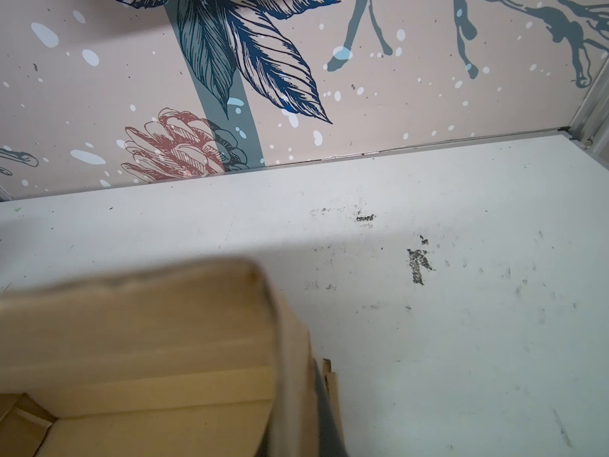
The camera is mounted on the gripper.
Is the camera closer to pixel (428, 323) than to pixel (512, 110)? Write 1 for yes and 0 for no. 1
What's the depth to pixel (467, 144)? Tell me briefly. Estimated at 45.0 cm.
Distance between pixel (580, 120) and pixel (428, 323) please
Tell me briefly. Just about 46.1 cm.
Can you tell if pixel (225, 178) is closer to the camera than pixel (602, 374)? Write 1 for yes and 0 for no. 0
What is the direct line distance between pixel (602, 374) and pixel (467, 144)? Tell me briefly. Straight line: 34.5 cm.
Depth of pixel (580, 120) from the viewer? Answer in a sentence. I'd say 43.4 cm.
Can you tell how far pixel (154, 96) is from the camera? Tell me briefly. Depth: 44.7 cm.
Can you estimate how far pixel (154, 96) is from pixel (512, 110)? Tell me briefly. About 62.2 cm apart.
